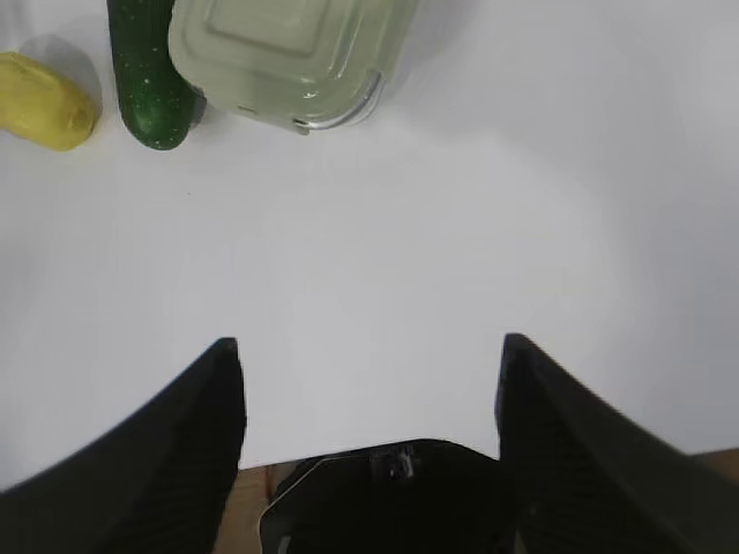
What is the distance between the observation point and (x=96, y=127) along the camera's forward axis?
33.8 centimetres

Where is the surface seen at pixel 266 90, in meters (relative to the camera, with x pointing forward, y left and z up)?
(0.241, 0.045, 0.070)

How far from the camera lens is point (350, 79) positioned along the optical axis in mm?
233

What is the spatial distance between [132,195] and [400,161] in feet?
0.527

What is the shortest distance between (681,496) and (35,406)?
1.236ft

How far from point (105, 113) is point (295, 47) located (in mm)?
160

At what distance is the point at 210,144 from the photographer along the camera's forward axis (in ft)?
1.035

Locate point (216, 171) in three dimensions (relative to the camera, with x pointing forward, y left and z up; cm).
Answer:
(31.4, 8.6, 4.7)

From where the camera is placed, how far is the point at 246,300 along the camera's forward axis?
30.6 cm

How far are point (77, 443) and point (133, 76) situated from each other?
0.215 meters

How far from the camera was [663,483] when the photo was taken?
0.069 metres

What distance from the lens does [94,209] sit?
33.8 centimetres

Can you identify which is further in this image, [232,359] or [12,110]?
[12,110]

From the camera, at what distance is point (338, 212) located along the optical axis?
292mm

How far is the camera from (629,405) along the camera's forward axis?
0.819 feet

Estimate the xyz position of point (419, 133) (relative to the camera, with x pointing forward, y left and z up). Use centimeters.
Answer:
(28.1, -2.4, 6.1)

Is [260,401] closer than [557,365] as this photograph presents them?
No

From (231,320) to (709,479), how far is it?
0.874 ft

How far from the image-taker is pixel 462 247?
27.3 centimetres

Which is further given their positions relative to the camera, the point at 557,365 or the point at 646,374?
the point at 646,374

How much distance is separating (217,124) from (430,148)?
0.397 ft
